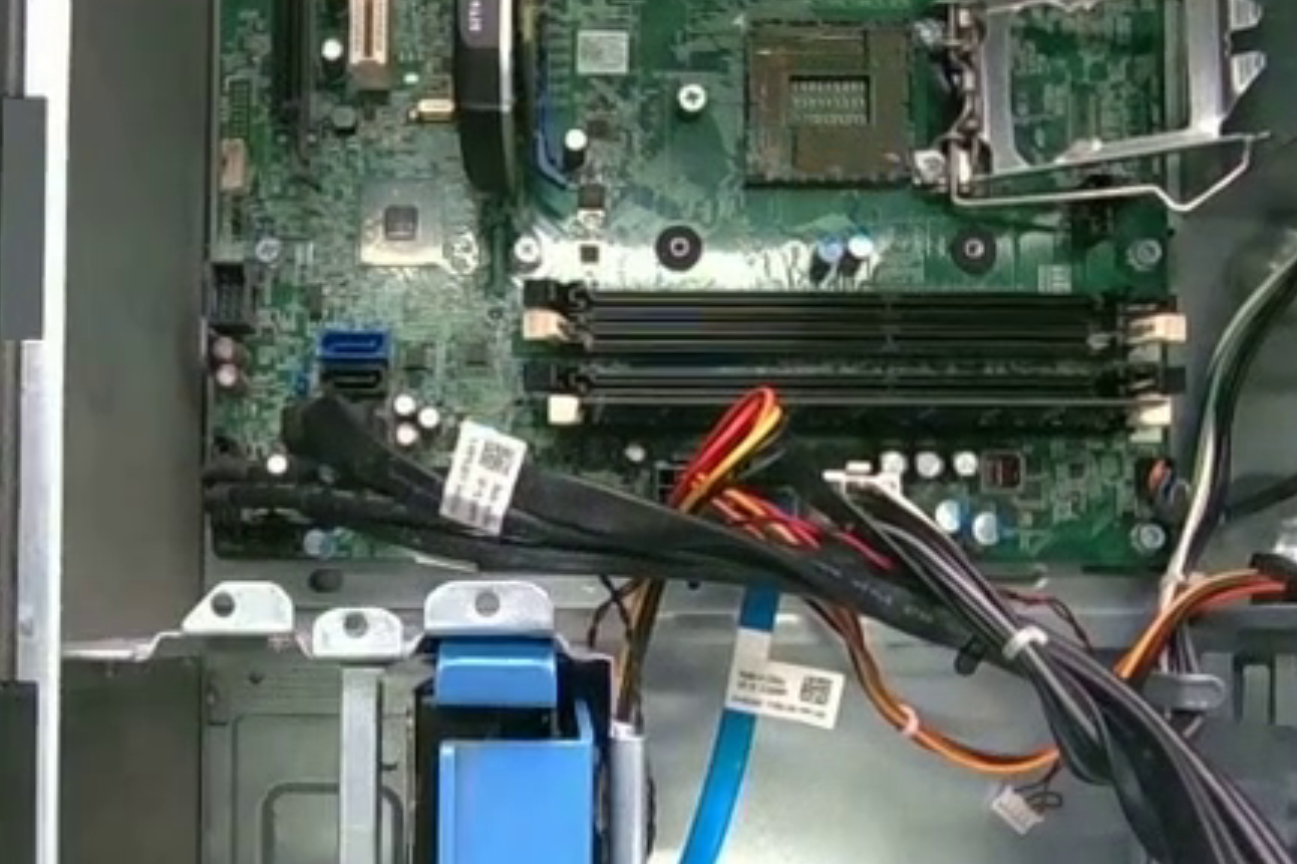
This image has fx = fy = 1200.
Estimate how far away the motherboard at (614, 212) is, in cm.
30.6
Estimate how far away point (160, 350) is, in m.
0.26
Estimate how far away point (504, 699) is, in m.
0.16
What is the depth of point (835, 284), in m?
0.30
